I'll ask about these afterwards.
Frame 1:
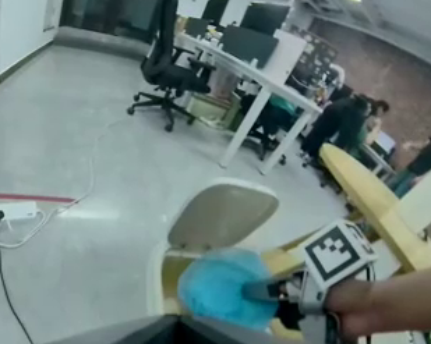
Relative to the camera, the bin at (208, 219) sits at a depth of 0.393 meters.
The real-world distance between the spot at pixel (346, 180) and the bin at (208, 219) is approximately 0.269 meters.
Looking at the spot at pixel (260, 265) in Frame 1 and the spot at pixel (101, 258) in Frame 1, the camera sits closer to the spot at pixel (260, 265) in Frame 1.
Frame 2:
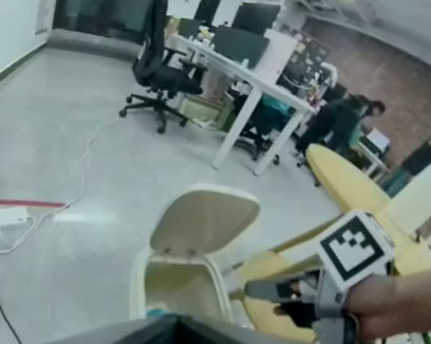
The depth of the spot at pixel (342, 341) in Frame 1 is 0.195 meters.
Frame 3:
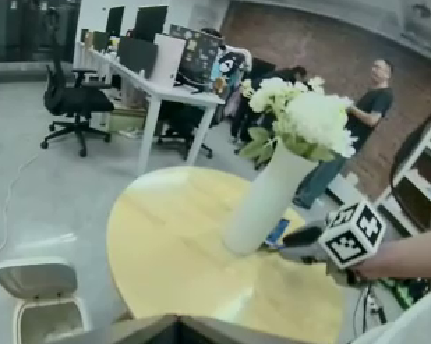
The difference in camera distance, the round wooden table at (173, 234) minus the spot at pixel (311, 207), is -2.201 meters.
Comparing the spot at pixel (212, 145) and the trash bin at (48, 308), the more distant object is the spot at pixel (212, 145).
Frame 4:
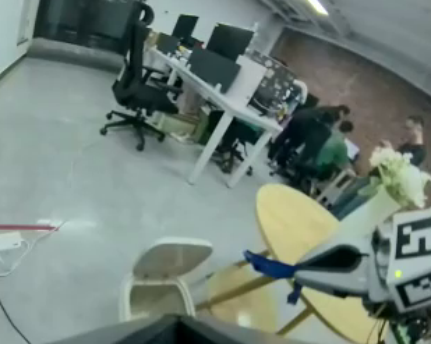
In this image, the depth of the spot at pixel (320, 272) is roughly 0.250 meters.
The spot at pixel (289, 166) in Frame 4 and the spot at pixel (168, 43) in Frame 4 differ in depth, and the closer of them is the spot at pixel (168, 43) in Frame 4.
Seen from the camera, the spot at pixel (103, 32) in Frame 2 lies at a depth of 3.384 meters.
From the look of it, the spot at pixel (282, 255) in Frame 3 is 0.425 meters from the camera.
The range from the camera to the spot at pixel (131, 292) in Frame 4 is 0.536 meters.
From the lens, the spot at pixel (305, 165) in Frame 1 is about 2.997 meters away.
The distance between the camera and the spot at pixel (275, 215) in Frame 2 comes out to 1.650 meters.
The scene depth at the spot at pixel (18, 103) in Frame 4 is 1.498 meters.
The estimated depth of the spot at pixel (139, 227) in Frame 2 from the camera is 0.936 meters.
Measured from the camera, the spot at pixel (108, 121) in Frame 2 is 1.564 meters away.
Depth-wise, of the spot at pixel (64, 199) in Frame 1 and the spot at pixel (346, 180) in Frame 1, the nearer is the spot at pixel (346, 180) in Frame 1.
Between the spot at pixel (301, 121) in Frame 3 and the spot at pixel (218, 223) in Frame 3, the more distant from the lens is the spot at pixel (218, 223) in Frame 3.
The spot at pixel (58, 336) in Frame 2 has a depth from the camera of 0.419 meters.
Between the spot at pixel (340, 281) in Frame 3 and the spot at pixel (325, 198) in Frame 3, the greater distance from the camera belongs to the spot at pixel (325, 198) in Frame 3.
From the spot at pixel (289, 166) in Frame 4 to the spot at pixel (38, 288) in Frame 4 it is 3.288 meters.
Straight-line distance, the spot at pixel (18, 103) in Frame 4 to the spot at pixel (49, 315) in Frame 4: 2.030 meters.
